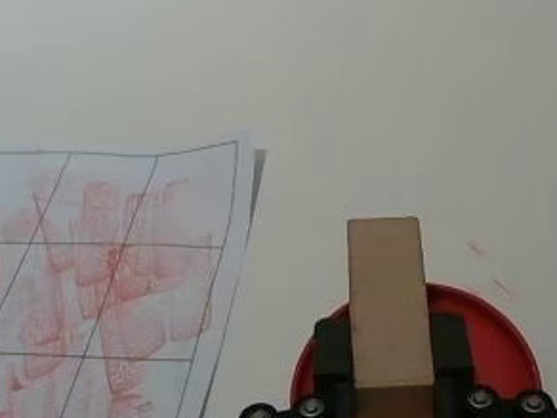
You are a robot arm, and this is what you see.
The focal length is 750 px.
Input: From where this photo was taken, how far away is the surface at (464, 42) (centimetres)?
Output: 27.4
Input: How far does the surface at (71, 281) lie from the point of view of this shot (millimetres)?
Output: 245
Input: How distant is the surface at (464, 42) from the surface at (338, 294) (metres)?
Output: 0.112
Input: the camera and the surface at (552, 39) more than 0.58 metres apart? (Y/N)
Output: N
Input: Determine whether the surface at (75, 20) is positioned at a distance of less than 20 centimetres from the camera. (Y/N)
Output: N
